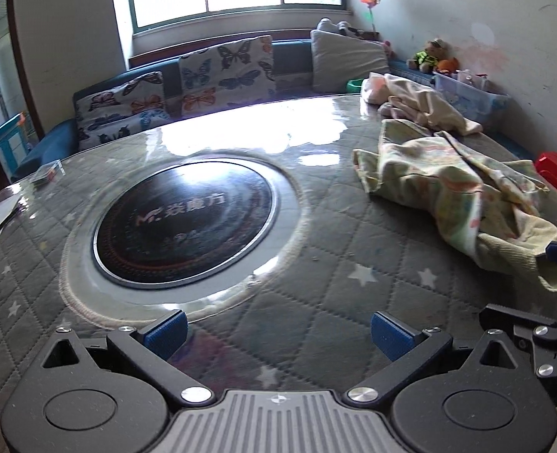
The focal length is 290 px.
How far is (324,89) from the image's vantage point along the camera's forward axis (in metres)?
1.758

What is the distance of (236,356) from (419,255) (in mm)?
183

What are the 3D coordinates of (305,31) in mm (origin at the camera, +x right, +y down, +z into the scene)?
(218, -1624, 1972)

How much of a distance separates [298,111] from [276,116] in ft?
0.164

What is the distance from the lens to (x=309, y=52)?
1726 millimetres

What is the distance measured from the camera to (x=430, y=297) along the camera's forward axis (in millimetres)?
208

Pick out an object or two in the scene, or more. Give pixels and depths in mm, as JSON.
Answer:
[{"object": "black round hotplate", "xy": [186, 219], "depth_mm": 312}]

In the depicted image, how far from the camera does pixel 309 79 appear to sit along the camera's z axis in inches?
71.18

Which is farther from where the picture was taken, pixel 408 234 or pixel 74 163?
pixel 74 163

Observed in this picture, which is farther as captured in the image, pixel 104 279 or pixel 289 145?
pixel 289 145

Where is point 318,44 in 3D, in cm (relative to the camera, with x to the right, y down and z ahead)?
(26.7, -124.5, 165.2)

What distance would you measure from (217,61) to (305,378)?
181.5cm

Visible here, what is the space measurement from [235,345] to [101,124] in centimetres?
175.3

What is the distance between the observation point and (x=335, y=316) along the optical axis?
20.5cm

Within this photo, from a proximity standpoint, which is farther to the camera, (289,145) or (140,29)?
(140,29)

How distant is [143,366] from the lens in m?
0.069

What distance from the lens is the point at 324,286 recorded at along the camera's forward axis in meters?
0.227

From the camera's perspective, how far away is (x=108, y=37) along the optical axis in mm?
1351
